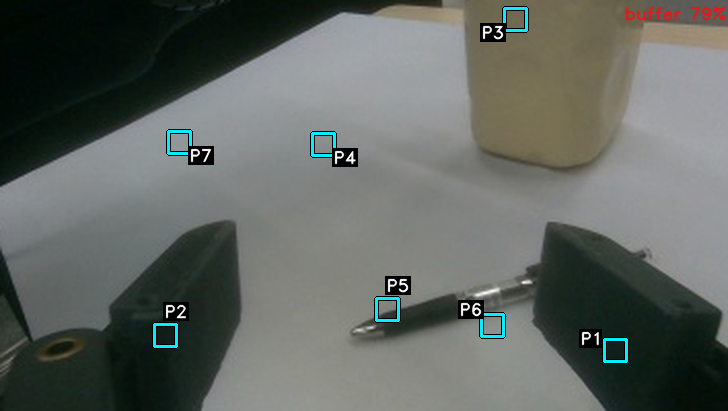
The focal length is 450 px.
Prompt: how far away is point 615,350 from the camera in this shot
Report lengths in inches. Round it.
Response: 3 in.

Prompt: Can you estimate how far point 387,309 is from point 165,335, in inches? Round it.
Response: I get 7 in.

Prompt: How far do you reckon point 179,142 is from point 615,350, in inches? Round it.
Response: Looks like 17 in.

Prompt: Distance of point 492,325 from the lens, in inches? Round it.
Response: Roughly 8 in from the viewpoint.

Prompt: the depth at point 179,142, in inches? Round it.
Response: Looks like 17 in.

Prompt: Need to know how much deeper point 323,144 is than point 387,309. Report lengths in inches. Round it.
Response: Something like 6 in.

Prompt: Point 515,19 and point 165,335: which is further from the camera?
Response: I'd go with point 515,19.

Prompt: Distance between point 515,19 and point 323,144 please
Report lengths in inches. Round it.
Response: About 7 in.

